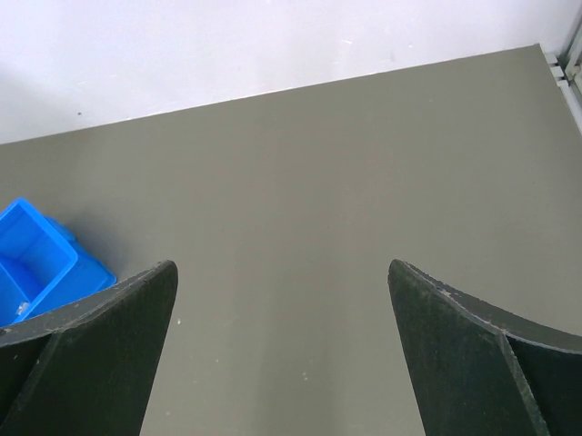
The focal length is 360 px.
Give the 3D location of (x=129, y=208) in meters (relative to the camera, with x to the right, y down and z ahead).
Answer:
(-0.268, -0.021, 0.589)

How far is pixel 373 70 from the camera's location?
0.598 m

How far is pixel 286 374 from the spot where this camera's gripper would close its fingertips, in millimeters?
292

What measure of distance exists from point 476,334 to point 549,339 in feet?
0.046

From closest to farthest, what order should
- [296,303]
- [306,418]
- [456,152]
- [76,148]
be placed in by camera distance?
1. [306,418]
2. [296,303]
3. [456,152]
4. [76,148]

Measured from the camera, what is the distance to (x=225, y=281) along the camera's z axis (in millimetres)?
475

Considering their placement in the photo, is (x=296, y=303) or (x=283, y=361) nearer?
(x=283, y=361)

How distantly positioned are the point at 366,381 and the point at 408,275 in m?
0.291

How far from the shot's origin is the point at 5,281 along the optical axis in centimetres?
57.7

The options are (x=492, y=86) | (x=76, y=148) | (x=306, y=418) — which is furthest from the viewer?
(x=76, y=148)

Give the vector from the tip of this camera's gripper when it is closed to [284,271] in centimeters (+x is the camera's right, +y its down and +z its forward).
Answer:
(-0.5, 4.4, 31.1)

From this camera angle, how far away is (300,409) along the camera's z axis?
14.86 inches

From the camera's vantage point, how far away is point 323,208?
489 mm

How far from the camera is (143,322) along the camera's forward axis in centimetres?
11.4

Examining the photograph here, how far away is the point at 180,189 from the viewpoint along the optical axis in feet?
1.901

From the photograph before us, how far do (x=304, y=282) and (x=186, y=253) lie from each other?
0.183 m

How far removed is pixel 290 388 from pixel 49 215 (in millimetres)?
536

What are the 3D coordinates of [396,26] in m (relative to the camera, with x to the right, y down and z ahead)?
(0.158, -0.292, 0.531)

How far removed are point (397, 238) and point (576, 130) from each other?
26.8 centimetres

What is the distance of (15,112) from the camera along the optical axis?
729 millimetres

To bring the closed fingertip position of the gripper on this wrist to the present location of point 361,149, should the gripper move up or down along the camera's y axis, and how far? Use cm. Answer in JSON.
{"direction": "up", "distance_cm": 12.5}

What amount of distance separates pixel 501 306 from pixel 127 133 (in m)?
0.681

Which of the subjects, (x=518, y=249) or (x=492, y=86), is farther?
(x=492, y=86)

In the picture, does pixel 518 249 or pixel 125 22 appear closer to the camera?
pixel 518 249

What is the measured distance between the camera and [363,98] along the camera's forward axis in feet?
1.871

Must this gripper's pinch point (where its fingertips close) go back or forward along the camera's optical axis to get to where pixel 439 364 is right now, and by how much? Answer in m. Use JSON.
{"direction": "back", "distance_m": 0.048}

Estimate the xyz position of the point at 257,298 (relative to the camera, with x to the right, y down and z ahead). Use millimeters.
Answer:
(-42, 98, 452)
